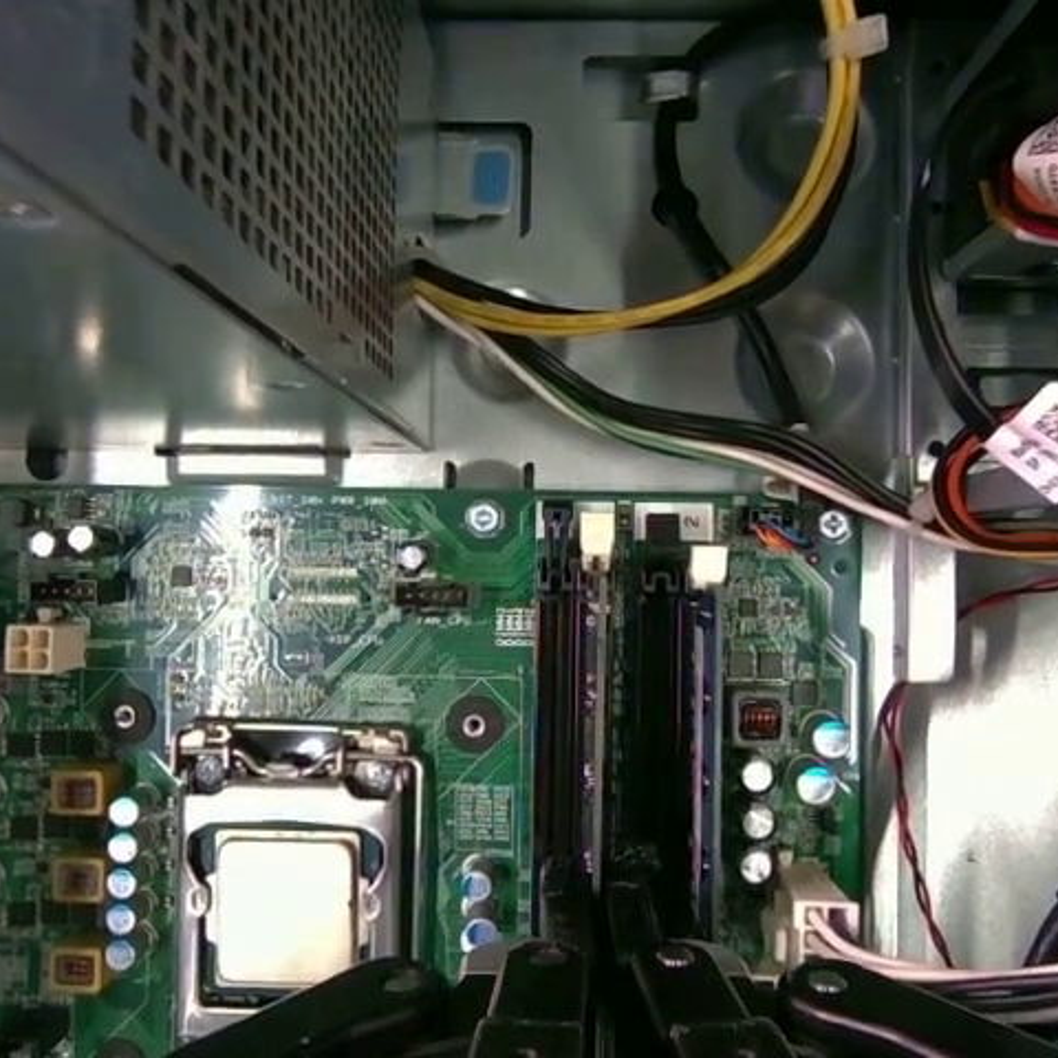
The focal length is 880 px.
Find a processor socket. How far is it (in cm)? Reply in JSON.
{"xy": [303, 880], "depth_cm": 17.9}
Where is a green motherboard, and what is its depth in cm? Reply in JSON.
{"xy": [82, 666], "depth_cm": 18.7}
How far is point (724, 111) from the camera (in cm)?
19.5
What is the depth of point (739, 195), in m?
0.195
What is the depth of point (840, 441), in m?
0.193
